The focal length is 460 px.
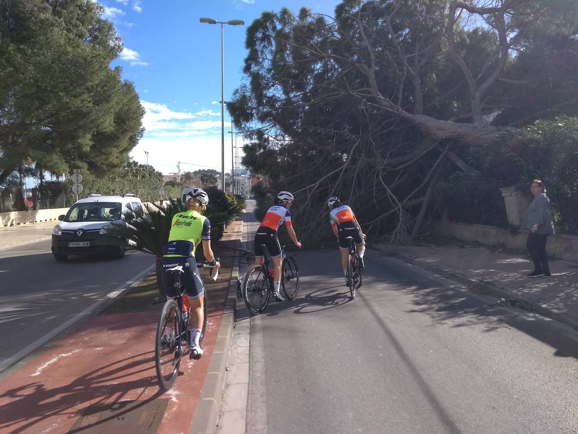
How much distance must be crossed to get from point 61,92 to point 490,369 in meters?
25.2

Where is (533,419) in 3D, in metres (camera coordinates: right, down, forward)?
(1.98, 1.64, 3.74)

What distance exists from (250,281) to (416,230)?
1026 centimetres

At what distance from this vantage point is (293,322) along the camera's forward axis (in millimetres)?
6695

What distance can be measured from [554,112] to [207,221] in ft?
45.7

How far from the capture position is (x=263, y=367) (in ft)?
16.6

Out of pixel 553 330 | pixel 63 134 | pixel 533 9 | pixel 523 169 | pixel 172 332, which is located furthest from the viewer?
pixel 63 134

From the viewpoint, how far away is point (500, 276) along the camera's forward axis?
9.13m

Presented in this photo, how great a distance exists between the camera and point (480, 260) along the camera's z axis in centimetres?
1124

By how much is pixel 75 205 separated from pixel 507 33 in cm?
1521

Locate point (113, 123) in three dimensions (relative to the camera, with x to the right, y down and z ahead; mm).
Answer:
(-11349, -6035, 29906)

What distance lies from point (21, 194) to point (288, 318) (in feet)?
92.6

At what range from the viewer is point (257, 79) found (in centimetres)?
1625

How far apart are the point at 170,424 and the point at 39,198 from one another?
106ft

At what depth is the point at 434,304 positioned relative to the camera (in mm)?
7555

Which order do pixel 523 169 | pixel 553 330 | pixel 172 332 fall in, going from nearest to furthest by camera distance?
pixel 172 332 < pixel 553 330 < pixel 523 169

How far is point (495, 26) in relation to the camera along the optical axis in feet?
49.3

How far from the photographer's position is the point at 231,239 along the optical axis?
18281 millimetres

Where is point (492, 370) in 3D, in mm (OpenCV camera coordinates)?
(2099, 1581, 4766)

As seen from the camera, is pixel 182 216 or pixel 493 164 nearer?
pixel 182 216

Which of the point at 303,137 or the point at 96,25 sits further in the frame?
the point at 96,25

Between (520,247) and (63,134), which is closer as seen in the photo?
(520,247)

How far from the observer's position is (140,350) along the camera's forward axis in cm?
537
